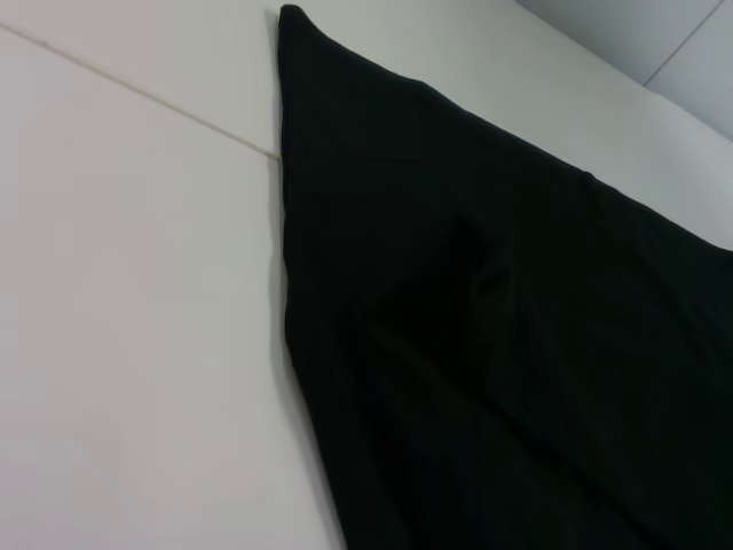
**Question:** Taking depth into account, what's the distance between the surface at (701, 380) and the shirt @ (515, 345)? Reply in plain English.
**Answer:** About 14.7 cm, straight-line.

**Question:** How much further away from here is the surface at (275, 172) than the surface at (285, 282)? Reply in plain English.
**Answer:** The surface at (275, 172) is farther by 4.8 cm.

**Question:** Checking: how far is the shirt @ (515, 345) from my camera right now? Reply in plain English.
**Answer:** Roughly 31.4 cm from the viewpoint.

